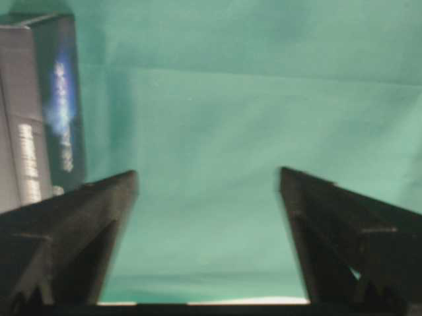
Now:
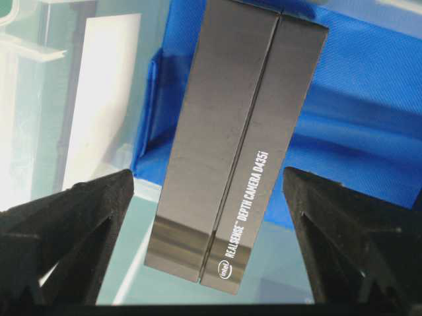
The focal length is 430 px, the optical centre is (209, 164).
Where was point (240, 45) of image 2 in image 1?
out of view
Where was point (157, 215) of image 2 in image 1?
out of view
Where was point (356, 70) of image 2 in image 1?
out of view
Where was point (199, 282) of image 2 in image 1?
out of view
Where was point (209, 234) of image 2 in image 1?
out of view
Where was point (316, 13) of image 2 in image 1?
out of view
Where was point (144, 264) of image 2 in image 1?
out of view
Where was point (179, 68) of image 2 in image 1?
out of view
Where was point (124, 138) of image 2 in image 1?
out of view
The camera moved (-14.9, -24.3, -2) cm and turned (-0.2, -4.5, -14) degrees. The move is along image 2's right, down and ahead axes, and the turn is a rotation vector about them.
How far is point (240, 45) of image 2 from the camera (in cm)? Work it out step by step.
Match in image 1: out of view, so can't triangulate
Depth by eye: about 18.0 cm
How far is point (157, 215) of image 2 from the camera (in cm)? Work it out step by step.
Match in image 1: out of view, so can't triangulate
Depth by eye: about 21.7 cm
